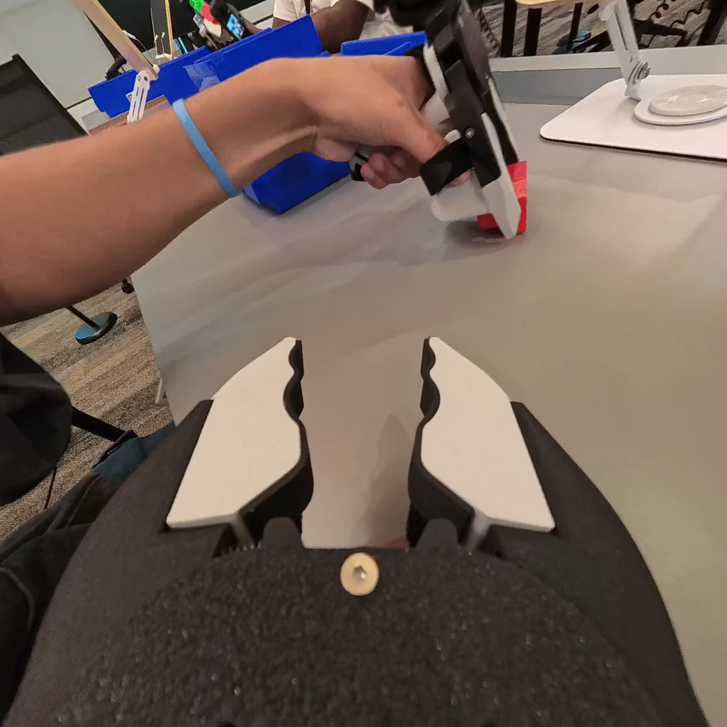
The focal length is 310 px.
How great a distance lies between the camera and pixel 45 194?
0.678ft

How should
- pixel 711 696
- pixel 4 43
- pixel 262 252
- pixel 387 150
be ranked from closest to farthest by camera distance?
pixel 711 696, pixel 387 150, pixel 262 252, pixel 4 43

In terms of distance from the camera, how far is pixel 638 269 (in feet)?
0.706

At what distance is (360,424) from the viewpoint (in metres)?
0.200

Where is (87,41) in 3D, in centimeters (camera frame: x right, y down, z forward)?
(-283.8, -330.5, 313.4)

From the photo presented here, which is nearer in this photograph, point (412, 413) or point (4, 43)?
point (412, 413)

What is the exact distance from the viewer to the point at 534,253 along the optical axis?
0.824 ft

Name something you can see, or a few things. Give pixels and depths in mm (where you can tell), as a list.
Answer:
- light blue band (204, 149)
- block (521, 186): 257 mm

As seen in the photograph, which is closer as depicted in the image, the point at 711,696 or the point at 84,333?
the point at 711,696

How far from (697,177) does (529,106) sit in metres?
0.262

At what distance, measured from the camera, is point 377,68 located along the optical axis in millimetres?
215

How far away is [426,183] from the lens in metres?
0.237

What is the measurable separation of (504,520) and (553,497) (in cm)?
1.3

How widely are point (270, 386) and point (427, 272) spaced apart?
215 mm

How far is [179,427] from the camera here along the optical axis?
81 millimetres

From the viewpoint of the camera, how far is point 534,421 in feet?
0.277

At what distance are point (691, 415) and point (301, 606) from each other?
0.677 feet

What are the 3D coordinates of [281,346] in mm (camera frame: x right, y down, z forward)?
(-31, -6, 116)
